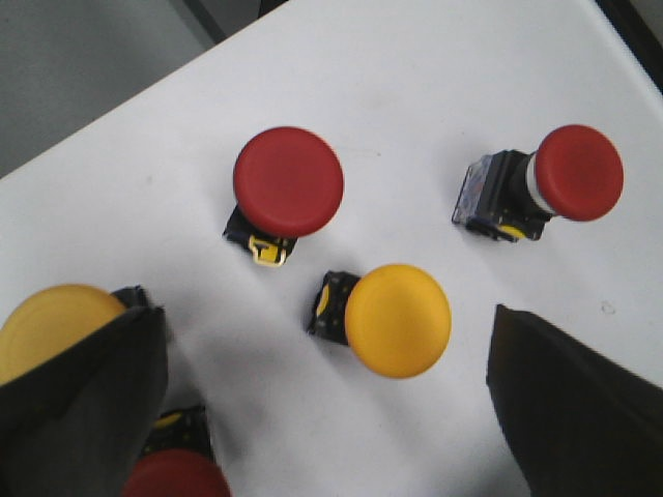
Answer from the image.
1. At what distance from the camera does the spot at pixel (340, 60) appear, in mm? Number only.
262
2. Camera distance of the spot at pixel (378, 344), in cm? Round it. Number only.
17
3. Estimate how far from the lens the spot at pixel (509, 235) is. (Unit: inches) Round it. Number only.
10
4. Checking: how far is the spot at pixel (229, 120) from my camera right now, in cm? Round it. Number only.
25
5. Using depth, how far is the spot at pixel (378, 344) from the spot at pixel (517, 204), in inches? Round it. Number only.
4
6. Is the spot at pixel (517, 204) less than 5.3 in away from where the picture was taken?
no
